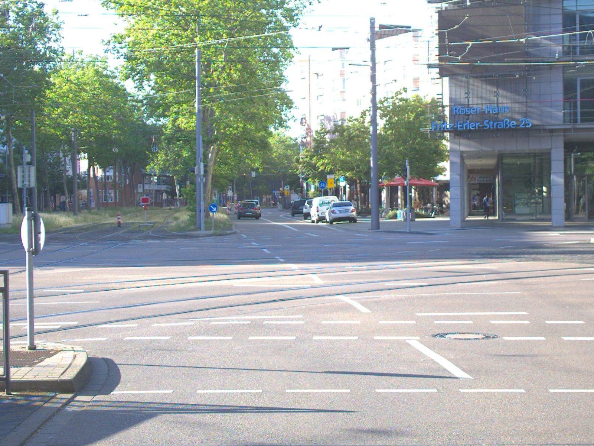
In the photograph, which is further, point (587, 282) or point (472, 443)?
point (587, 282)

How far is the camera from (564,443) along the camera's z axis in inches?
321

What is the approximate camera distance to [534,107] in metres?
63.1

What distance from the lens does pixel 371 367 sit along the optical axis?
38.8 ft

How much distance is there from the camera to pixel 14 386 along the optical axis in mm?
10205

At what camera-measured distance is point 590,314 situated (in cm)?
1706

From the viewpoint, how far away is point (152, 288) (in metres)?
22.7

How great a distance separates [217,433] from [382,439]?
3.68ft

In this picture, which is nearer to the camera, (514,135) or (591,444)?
(591,444)

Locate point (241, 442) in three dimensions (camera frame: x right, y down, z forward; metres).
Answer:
(-0.35, 1.41, 8.22)

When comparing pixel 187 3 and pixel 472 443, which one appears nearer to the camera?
pixel 472 443

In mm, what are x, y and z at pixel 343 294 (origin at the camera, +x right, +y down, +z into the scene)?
(780, 1179, 21215)

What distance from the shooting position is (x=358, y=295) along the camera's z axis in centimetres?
2083

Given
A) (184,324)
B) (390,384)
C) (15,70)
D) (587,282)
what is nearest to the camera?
(390,384)

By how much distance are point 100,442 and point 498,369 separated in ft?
15.4

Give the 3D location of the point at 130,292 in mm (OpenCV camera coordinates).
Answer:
(-2797, 1163, 21387)

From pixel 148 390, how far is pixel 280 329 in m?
5.01

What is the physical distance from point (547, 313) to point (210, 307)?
4936mm

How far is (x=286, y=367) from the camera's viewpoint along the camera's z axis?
11.7m

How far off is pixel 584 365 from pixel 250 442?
15.9 ft

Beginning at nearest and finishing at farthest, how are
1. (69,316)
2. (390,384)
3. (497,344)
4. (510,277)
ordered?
1. (390,384)
2. (497,344)
3. (69,316)
4. (510,277)

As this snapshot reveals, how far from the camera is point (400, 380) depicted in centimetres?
1111

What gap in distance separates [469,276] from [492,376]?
14.1 meters
